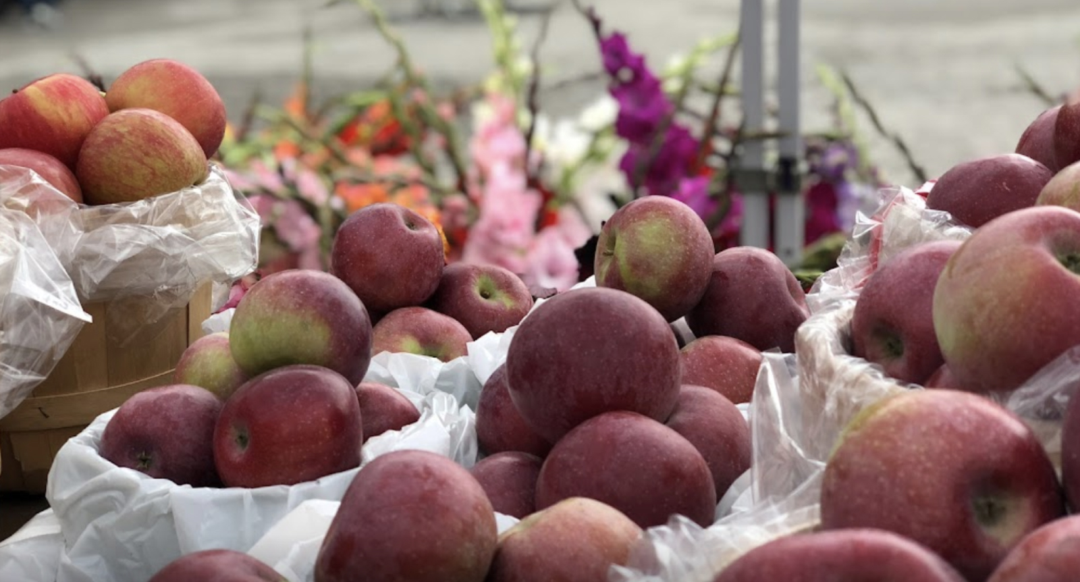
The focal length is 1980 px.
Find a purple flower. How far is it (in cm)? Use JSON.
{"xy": [661, 161], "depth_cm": 253.2}
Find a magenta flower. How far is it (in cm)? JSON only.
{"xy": [646, 129], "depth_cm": 251.2}
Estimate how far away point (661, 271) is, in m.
1.660
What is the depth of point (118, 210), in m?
1.829
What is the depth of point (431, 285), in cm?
177.8
